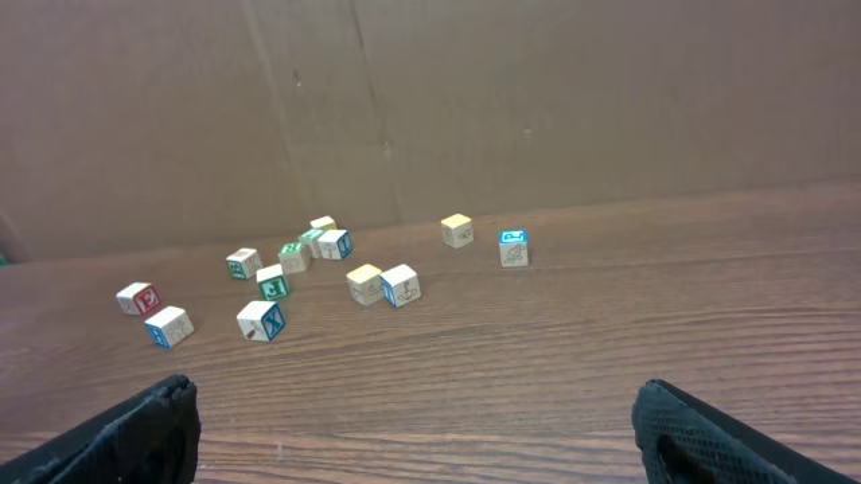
What's the actual width across the whitish cube seen at x=401, y=289?
Answer: Roughly 38 mm.
